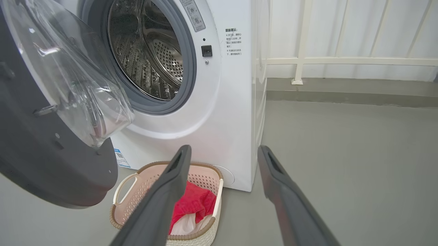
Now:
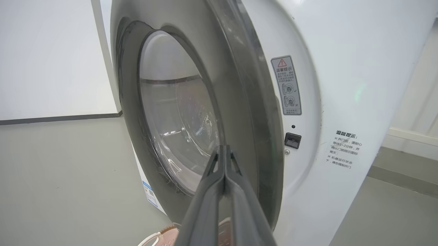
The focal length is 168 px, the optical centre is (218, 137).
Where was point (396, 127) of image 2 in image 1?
[297, 61]
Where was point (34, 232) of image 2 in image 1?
out of view
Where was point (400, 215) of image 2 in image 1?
[304, 123]
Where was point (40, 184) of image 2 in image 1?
out of view
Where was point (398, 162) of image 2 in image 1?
[302, 88]
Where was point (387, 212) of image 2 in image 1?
[296, 123]
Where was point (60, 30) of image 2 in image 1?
out of view
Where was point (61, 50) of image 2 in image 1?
out of view
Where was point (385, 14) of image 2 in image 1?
out of view
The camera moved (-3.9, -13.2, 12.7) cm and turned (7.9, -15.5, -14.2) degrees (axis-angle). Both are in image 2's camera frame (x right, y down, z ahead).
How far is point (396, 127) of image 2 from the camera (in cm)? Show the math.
Match in image 1: (297, 61)
Lens distortion: too large to triangulate
Depth ≈ 83.9 cm
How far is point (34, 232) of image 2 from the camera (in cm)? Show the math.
Match in image 1: out of view, so can't triangulate
Depth ≈ 61.6 cm
